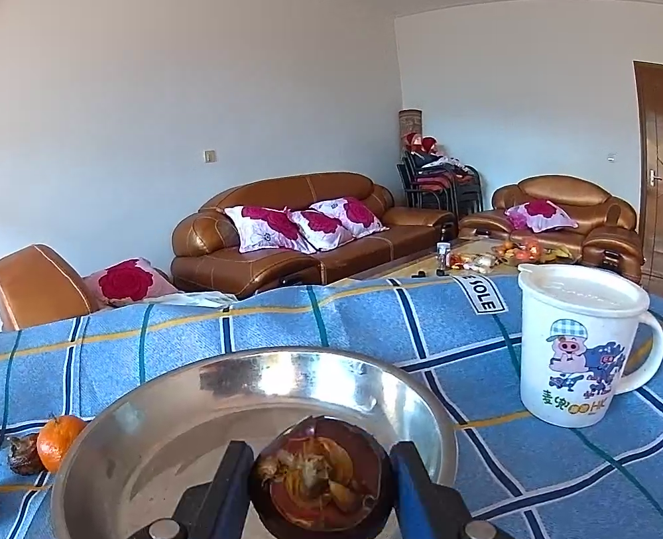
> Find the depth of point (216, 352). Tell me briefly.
I'd estimate 32.0 centimeters.
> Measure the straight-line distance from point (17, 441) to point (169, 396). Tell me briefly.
Somewhere around 13.5 centimeters.
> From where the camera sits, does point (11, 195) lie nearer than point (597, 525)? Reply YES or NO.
NO
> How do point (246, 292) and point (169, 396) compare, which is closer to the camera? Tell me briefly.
Point (169, 396), by the look of it.
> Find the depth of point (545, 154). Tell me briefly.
That's 354.3 centimeters.
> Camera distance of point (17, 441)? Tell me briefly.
It's roughly 22.1 centimeters from the lens.
